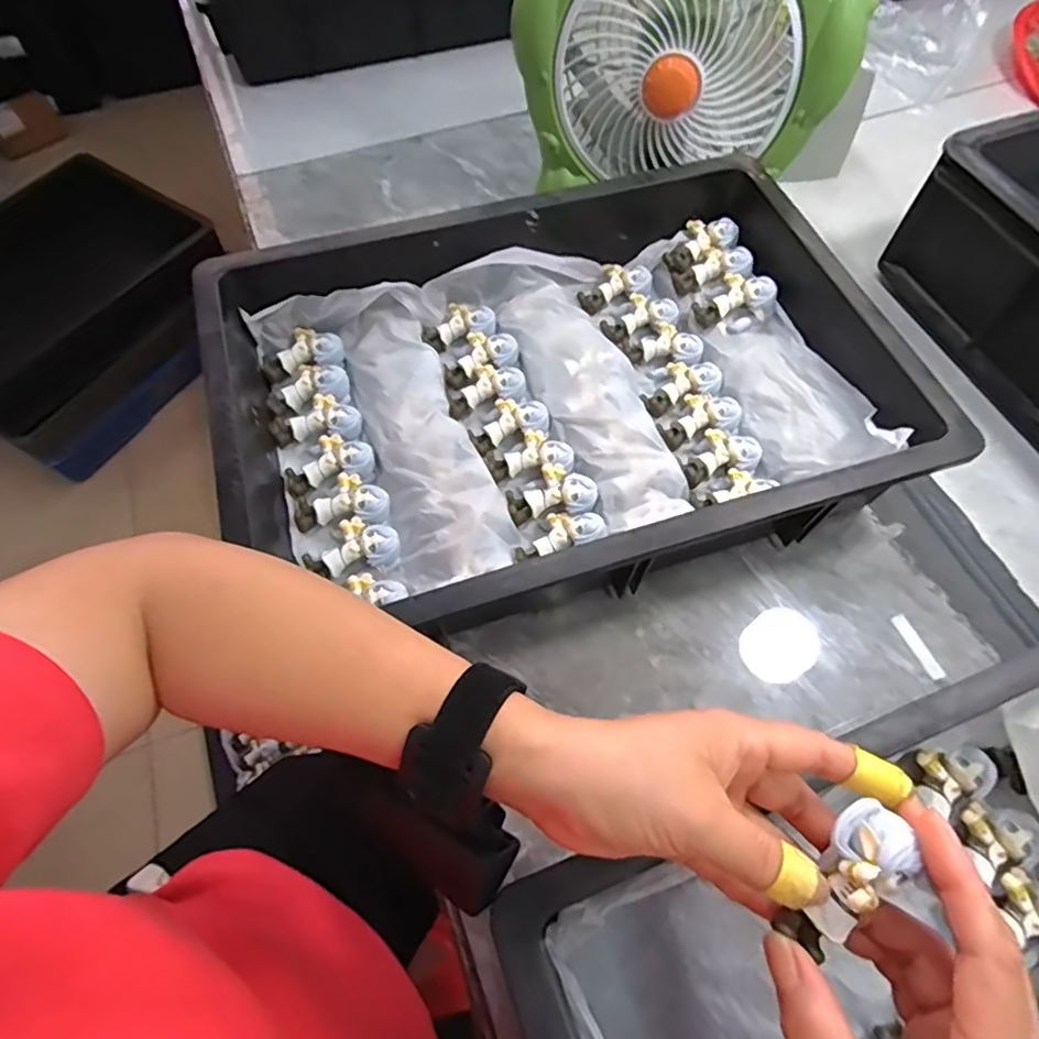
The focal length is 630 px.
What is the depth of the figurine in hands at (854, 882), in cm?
23.0
